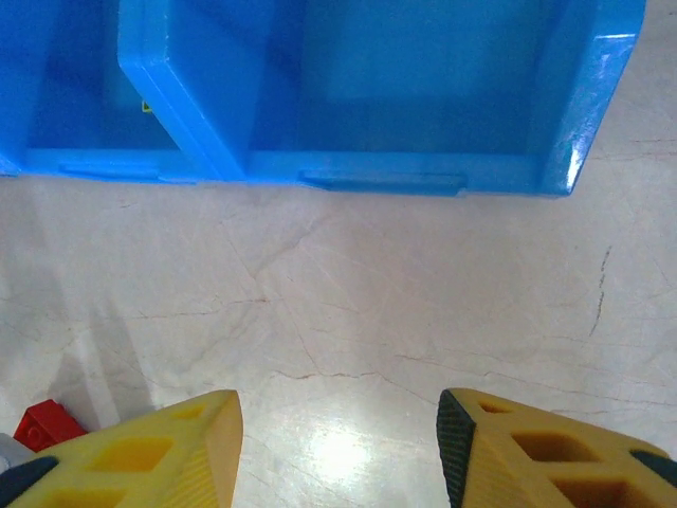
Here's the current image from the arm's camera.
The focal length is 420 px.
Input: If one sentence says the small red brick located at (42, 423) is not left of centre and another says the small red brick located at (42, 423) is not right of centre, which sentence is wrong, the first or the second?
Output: The first.
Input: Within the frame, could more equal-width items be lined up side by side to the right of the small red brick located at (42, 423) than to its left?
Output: Yes.
